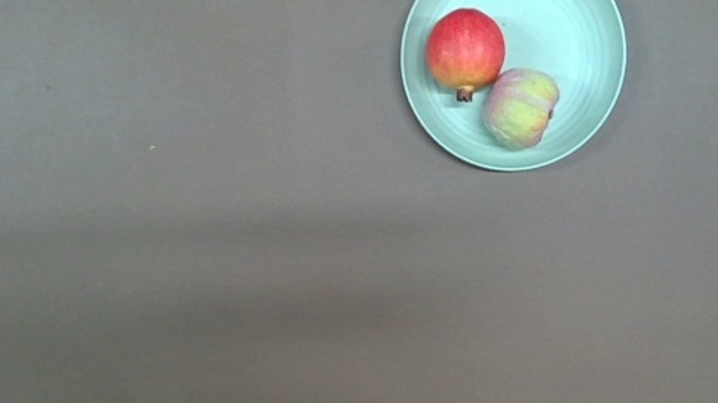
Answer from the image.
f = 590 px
**teleop here, will the red fruit fit between the pads at 3 centimetres open? True or false?**
False

**What's the length of the vector from the plate located at (553, 9) to the red fruit located at (466, 45)? Round it. Don't use digits.**
Twelve centimetres

**What is the depth value of the plate located at (553, 9)? Round it. Don't use digits.**
Sixty centimetres

